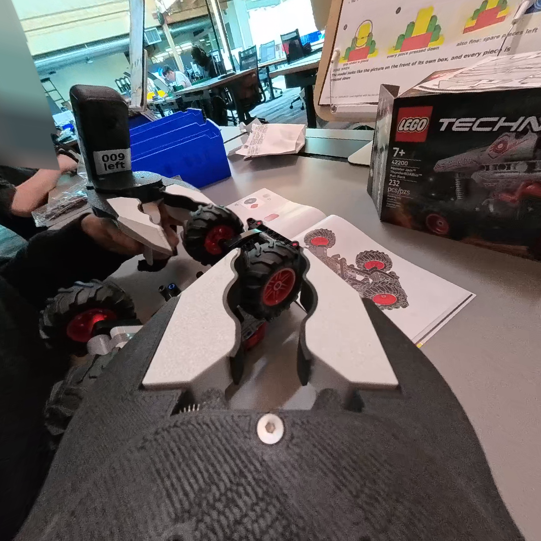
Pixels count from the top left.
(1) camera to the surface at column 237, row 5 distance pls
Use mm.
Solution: 4700 mm
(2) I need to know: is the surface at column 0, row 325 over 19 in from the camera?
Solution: no
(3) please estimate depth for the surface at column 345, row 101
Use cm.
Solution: 37.3 cm
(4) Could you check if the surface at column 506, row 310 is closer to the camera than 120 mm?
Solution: no
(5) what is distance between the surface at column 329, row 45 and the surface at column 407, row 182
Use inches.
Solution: 12.4 in
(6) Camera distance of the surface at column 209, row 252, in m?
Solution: 0.206 m
